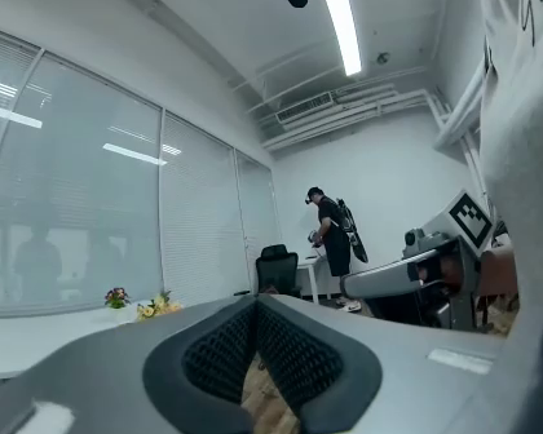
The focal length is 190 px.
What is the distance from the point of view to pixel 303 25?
160.3cm

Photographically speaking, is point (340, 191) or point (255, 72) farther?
point (340, 191)

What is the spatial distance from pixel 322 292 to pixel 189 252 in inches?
87.09

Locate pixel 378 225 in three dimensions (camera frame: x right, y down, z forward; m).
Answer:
(1.562, 0.142, 2.691)

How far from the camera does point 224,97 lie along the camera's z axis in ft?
7.587

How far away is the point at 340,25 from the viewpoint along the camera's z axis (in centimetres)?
120.2

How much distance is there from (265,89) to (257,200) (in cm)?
166.9

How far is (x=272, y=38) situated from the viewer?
1.749 m

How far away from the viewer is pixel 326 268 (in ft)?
9.490

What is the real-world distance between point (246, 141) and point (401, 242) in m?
2.679

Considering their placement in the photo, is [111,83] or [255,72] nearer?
[111,83]

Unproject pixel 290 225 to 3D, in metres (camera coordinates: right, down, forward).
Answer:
(0.304, 0.138, 3.151)

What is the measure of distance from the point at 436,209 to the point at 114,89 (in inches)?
153.06

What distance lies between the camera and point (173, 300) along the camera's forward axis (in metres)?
1.263

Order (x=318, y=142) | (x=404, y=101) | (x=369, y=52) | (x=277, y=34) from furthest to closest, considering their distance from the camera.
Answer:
(x=318, y=142)
(x=404, y=101)
(x=369, y=52)
(x=277, y=34)

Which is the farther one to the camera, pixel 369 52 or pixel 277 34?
pixel 369 52

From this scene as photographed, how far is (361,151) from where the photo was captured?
9.359 ft

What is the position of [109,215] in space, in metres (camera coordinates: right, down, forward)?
(-0.979, 0.007, 0.963)

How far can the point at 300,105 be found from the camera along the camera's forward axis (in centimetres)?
254.9

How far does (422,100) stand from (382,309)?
338.2 centimetres

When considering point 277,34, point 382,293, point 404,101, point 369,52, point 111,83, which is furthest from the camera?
point 404,101

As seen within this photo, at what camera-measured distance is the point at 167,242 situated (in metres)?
1.315

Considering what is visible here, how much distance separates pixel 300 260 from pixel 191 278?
1686 mm
